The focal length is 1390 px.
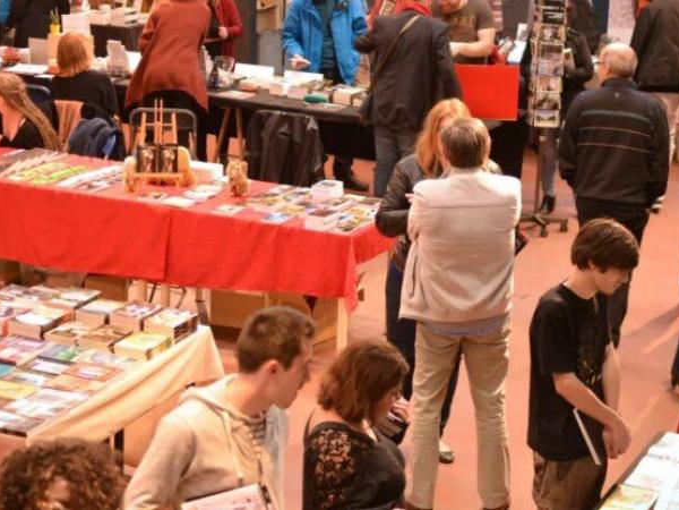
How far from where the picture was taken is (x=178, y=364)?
16.1 ft

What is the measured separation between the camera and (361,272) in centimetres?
757

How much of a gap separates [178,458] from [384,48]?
16.9 ft

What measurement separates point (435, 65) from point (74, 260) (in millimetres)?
2475

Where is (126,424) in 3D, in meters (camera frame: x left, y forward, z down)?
(0.72, 4.72, 0.57)

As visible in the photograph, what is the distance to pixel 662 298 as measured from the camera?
7855 mm

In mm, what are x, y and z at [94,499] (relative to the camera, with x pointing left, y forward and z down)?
(429, 2441, 427)

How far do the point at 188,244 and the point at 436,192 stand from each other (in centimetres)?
209

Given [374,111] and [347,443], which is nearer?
[347,443]

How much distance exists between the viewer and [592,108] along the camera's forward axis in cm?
648

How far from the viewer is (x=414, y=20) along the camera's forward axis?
786cm

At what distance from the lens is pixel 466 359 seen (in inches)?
197

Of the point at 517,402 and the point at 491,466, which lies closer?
the point at 491,466

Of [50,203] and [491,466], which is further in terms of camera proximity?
[50,203]

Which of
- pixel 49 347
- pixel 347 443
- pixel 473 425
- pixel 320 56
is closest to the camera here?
pixel 347 443

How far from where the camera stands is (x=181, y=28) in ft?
28.7

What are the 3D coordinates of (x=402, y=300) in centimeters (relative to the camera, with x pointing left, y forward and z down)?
(-22, 496, 16)

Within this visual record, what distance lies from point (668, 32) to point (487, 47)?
1.82 metres

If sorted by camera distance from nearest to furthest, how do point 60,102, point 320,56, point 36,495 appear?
point 36,495 → point 60,102 → point 320,56

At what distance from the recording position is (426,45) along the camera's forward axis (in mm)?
7887

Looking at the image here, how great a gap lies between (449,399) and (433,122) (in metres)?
1.07

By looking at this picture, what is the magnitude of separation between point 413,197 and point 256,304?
2218 millimetres

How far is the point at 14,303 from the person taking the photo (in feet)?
17.7
